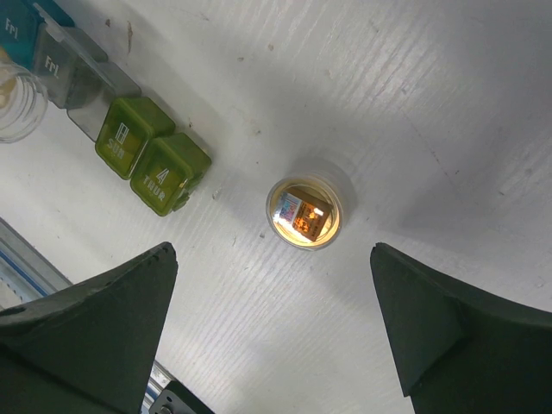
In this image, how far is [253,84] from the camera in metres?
0.163

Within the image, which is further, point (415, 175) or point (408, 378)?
point (415, 175)

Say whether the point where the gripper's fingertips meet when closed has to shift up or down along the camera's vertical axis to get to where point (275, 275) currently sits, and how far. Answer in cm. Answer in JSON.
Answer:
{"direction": "down", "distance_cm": 2.2}

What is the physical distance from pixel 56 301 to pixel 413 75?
0.466ft

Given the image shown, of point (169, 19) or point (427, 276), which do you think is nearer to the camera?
point (427, 276)

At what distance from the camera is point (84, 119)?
0.193 metres

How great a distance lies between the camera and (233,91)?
0.169 m

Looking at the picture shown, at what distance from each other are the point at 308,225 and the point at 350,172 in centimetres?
3.2

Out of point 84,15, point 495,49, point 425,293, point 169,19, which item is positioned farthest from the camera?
point 84,15

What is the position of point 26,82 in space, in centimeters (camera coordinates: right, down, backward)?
(-12.1, -6.1, -16.1)

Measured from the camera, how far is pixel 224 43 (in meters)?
0.161

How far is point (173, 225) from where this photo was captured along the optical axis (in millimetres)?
223

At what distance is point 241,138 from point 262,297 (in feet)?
0.329

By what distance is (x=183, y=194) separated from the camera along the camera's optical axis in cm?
18.3

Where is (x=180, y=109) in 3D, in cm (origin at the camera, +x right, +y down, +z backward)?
(-5.4, -5.6, -18.6)

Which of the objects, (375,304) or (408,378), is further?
(375,304)

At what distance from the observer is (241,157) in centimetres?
18.1

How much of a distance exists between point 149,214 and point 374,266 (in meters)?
0.155

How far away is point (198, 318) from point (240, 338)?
0.116 ft

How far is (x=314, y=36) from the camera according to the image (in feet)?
0.470

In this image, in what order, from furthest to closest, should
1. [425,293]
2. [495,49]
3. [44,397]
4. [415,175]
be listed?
[415,175] → [495,49] → [425,293] → [44,397]

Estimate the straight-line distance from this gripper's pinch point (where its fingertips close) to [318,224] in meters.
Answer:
0.026

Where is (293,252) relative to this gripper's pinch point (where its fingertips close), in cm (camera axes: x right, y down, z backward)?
(1.1, 0.7, -4.0)

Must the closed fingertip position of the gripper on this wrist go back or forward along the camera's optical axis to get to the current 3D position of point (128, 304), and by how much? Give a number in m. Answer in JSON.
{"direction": "back", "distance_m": 0.049}

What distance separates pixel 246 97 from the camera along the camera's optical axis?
16.7cm

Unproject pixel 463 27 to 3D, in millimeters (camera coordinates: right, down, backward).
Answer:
(68, -66, -121)
